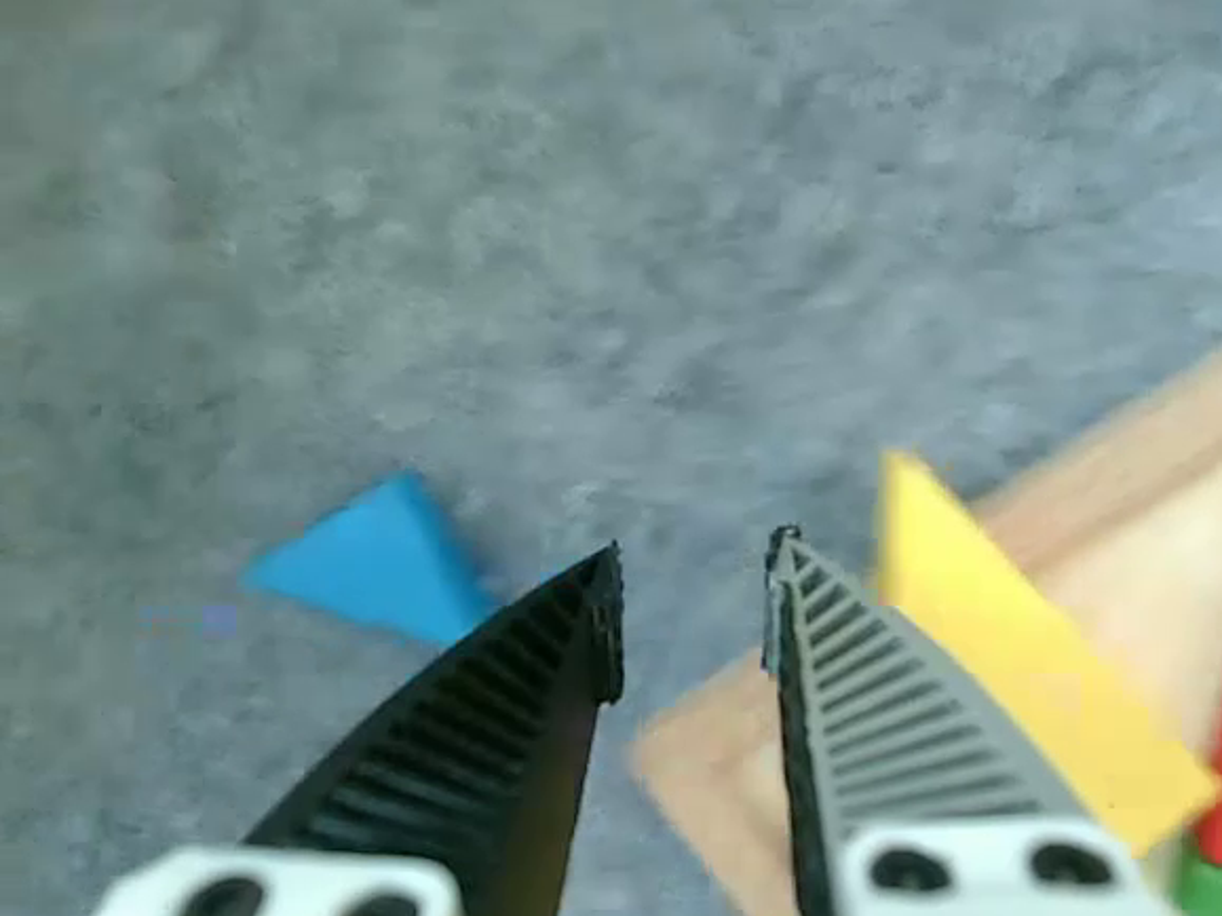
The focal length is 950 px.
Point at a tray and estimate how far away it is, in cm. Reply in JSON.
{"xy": [1185, 425], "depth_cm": 12.6}
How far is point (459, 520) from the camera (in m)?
0.161
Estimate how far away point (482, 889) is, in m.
0.078
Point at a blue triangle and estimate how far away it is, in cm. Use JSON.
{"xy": [380, 566], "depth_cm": 15.4}
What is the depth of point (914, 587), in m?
0.119
